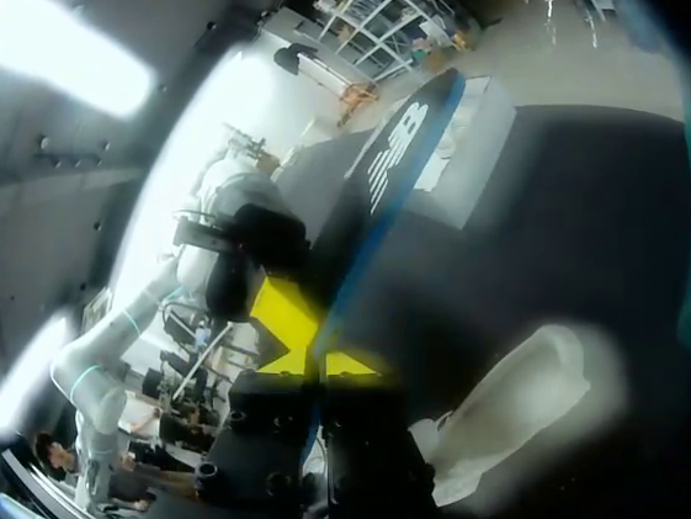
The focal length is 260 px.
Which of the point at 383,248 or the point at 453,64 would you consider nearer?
the point at 383,248

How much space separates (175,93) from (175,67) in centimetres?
49.5

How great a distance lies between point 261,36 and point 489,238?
5.26 m

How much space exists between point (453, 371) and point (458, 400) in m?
0.04

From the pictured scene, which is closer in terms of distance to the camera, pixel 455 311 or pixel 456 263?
pixel 455 311

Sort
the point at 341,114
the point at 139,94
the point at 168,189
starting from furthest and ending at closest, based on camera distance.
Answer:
the point at 341,114 > the point at 168,189 > the point at 139,94

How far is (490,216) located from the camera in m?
0.37

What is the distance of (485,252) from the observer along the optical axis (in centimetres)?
35.2

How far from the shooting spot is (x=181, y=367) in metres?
3.17

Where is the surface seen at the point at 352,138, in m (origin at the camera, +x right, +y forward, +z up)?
(0.044, 1.135, 0.567)

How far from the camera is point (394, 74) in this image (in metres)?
3.76

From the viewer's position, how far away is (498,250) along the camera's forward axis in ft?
1.09

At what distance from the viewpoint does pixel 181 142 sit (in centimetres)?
334.5

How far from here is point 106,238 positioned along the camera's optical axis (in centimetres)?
311.6

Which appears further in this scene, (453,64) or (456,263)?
(453,64)

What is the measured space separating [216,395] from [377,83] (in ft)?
20.63

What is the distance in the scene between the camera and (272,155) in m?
4.01

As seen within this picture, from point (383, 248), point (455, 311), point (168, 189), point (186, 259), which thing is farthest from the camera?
point (168, 189)

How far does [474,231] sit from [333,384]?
38.4cm

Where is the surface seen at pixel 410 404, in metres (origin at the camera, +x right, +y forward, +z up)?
(0.100, 0.332, -0.213)

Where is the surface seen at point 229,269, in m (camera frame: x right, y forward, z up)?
(-0.091, 0.191, -0.008)

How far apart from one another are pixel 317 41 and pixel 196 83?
237.1 cm

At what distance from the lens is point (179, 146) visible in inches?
131.68
